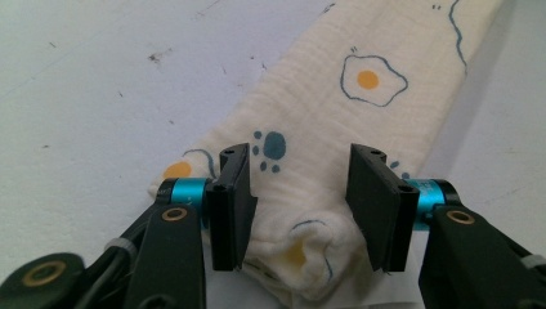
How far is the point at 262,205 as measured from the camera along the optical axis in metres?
0.094

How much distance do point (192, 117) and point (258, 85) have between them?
3.5 centimetres

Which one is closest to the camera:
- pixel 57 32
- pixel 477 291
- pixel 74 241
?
pixel 477 291

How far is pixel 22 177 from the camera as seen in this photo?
4.60 inches

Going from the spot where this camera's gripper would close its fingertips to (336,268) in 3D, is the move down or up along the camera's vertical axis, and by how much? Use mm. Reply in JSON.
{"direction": "down", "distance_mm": 27}

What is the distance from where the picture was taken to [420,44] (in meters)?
0.149

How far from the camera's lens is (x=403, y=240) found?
0.228 ft

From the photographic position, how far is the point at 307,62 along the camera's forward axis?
132 millimetres

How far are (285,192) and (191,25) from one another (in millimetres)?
121

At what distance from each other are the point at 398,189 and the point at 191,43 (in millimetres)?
135

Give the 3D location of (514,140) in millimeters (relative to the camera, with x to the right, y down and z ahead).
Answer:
(112, -6, 129)

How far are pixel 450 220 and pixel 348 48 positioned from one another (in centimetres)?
10.4

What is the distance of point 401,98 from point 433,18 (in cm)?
7.3

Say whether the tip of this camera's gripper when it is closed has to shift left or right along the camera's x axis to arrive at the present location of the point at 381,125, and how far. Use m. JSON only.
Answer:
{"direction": "right", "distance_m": 0.035}

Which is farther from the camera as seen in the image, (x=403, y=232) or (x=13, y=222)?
(x=13, y=222)

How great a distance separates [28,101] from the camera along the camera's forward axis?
0.444 ft

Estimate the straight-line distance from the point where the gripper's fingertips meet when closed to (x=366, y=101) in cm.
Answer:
4.6

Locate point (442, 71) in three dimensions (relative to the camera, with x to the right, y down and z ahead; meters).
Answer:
(0.083, -0.041, 0.136)

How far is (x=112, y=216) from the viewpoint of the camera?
11.0 cm

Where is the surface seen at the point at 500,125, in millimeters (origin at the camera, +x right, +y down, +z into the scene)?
(109, -14, 133)

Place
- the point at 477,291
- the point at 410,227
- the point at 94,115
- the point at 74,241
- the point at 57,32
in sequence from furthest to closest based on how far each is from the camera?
the point at 57,32 → the point at 94,115 → the point at 74,241 → the point at 410,227 → the point at 477,291

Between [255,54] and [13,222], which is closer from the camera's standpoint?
[13,222]

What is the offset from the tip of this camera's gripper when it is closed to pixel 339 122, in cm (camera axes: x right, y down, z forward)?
(1.8, -2.1, 0.3)

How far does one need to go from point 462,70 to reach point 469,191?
0.206ft

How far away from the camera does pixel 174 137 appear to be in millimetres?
127

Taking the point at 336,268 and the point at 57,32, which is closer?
the point at 336,268

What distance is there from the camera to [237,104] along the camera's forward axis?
0.132 metres
